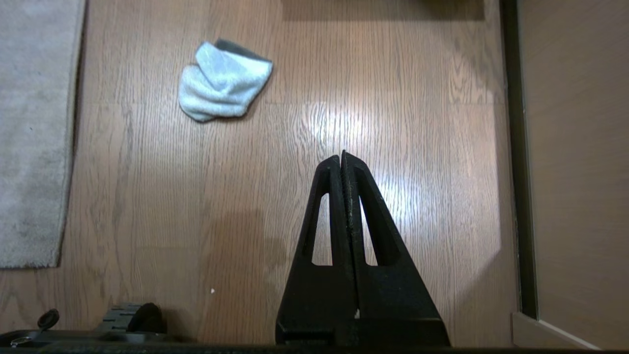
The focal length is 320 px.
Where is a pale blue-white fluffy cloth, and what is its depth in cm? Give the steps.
Pixel: (221, 84)
Edge pixels: (201, 121), (239, 46)
Size in the image = sqrt((239 - 201)**2 + (121 - 46)**2) = 84 px
Physical size ~ 17.7 cm
Depth = focal length * physical size / size in the image = 320 * 17.7 / 84 = 67.4 cm
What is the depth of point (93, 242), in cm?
62.8
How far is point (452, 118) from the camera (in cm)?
65.7
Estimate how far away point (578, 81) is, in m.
0.482
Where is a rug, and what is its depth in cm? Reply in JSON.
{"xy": [40, 23], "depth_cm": 67.5}
